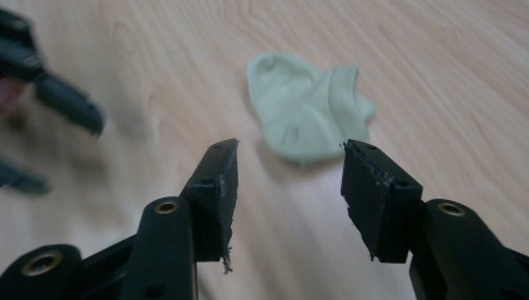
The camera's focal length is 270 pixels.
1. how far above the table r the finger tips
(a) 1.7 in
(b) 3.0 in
(b)
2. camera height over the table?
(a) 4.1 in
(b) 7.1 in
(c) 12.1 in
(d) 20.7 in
(b)
